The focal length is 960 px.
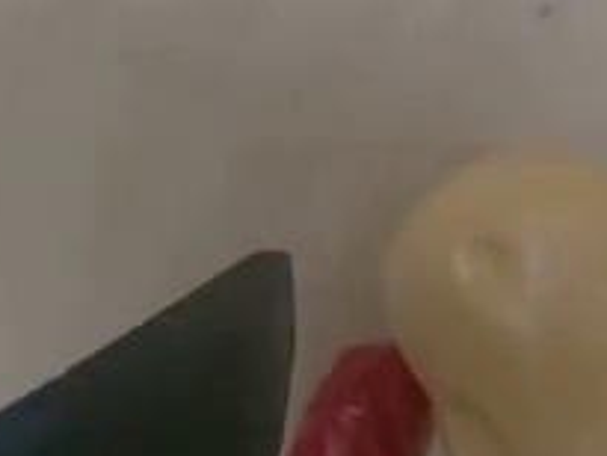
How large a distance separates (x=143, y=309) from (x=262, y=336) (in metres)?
0.046

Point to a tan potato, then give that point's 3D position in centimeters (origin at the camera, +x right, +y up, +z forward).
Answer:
(581, 374), at (3.3, -1.7, 11.1)

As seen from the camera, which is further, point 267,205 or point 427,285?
point 267,205

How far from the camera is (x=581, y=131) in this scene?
0.139 metres

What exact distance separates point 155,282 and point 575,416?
0.065m

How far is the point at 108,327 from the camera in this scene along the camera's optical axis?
148mm

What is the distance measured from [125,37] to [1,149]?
0.024 metres

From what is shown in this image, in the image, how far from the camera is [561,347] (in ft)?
0.364

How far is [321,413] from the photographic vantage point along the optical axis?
133 millimetres

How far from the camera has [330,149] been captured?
14.2cm

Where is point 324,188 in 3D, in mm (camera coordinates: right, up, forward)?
(4, 6, 143)

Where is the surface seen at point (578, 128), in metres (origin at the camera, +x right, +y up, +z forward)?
(0.042, 0.015, 0.139)

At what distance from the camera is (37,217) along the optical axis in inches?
5.72

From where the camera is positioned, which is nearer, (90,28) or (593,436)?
(593,436)

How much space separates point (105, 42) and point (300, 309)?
1.90 inches

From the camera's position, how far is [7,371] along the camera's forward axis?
0.150 m

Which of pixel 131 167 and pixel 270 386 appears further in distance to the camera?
pixel 131 167

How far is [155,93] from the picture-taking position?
5.55 inches
